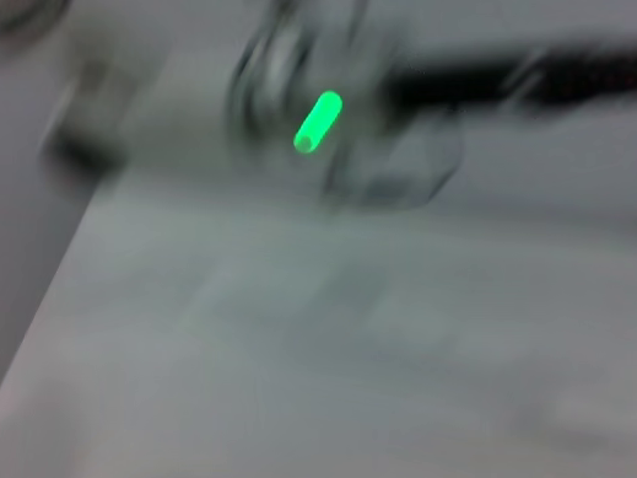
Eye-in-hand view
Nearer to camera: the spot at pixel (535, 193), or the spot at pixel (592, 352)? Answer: the spot at pixel (592, 352)
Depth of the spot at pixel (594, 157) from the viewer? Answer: approximately 0.765 m
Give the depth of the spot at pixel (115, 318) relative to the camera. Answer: approximately 0.477 m
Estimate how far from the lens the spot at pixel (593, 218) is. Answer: approximately 0.748 m
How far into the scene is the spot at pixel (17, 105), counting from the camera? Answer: approximately 0.692 m
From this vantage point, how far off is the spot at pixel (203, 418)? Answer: approximately 0.416 m
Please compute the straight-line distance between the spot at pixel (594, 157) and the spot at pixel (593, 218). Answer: approximately 0.064 m
